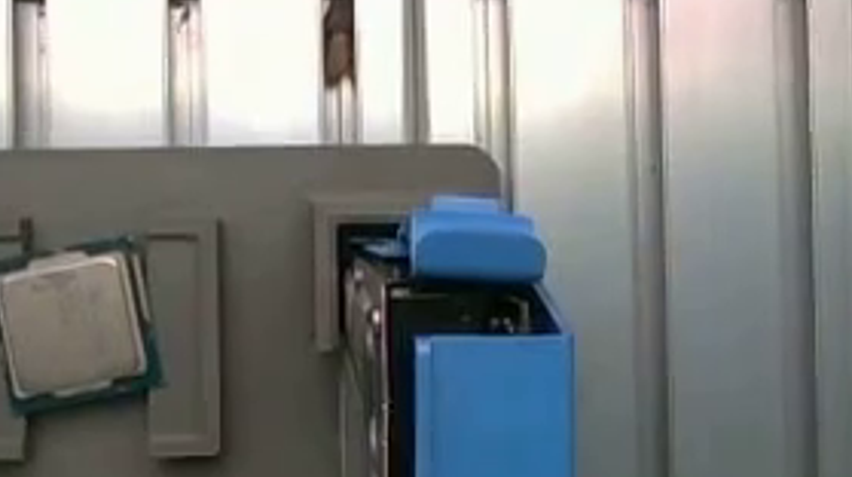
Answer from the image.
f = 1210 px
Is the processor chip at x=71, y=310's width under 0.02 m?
No

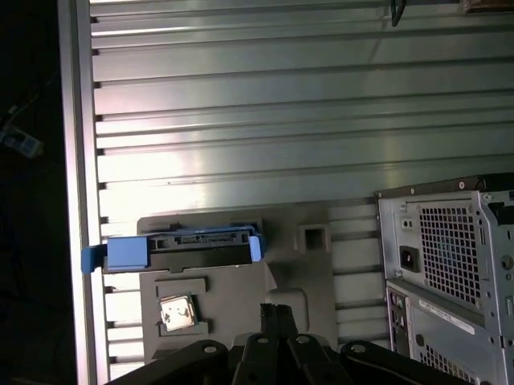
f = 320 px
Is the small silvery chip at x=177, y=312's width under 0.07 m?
Yes

